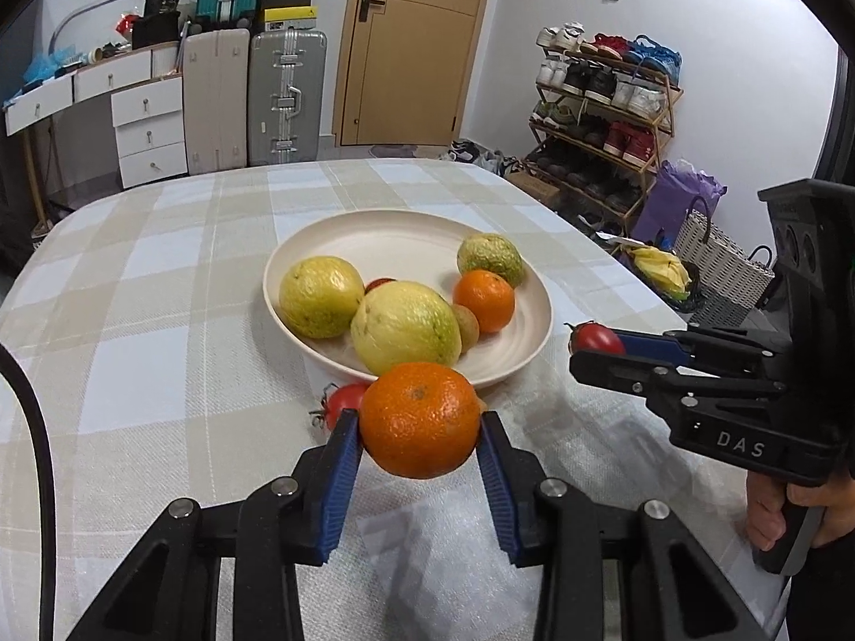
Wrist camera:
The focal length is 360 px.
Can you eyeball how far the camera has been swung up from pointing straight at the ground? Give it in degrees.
50
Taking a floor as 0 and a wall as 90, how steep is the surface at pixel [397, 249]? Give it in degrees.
4
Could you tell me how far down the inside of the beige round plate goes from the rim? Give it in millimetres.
23
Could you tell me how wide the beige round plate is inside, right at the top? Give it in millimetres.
190
